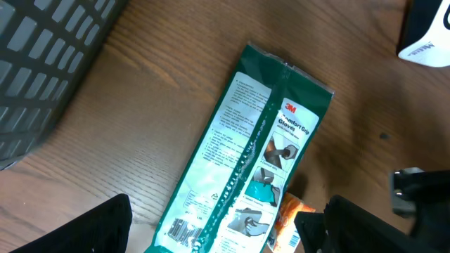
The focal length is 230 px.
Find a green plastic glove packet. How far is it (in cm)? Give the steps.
Position in the image: (218, 220)
Endpoints: (196, 147), (285, 190)
Span in the image = sqrt((285 - 196)^2 + (190 - 147)^2) = 99 px
Physical span ≈ 12.8 cm
Distance = focal length * physical span / span in the image = 230 * 12.8 / 99 = 29.7 cm
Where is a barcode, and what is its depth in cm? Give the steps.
Position in the image: (185, 232)
Endpoints: (171, 227), (196, 238)
Span in the image = sqrt((196 - 171)^2 + (238 - 227)^2) = 27 px
Physical span ≈ 3.4 cm
Distance = focal length * physical span / span in the image = 230 * 3.4 / 27 = 29.0 cm
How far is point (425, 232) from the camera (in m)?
0.173
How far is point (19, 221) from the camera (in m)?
0.294
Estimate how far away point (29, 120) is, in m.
0.227
